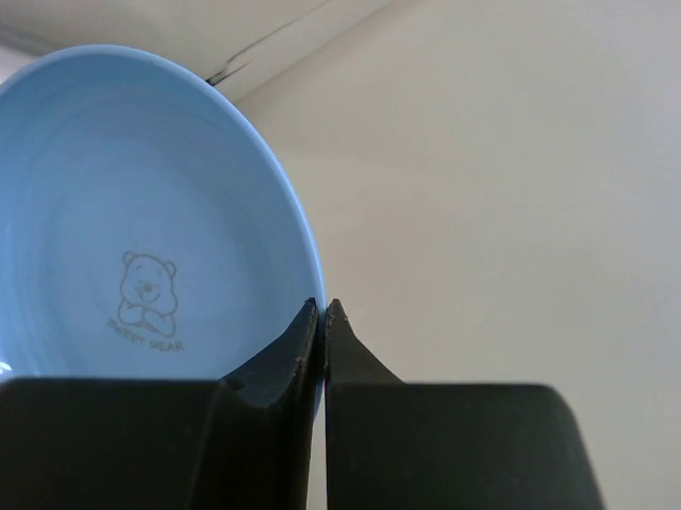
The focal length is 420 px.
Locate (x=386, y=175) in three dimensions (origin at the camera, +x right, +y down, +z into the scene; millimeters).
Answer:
(54, -100, 488)

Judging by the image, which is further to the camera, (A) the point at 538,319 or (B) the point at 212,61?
(B) the point at 212,61

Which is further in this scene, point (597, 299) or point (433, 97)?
point (433, 97)

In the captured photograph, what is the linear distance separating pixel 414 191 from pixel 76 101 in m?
0.358

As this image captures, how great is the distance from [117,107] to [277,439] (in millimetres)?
167

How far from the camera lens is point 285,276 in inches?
6.48

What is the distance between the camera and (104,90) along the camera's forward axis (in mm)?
165

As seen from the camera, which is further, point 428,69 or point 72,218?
point 428,69

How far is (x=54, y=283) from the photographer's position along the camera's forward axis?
206mm

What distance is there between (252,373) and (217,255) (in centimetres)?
10.4

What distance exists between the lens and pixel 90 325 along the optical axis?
0.203 meters

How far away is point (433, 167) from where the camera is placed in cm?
45.7

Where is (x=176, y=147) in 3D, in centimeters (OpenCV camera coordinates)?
(-6.8, -4.7, 17.1)

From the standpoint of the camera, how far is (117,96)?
0.544ft

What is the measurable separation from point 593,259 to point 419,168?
0.644 feet

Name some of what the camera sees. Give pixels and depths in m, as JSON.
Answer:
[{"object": "blue plate", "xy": [128, 214], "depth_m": 0.188}]

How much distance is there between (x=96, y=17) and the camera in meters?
0.414

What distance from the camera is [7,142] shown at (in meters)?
0.181
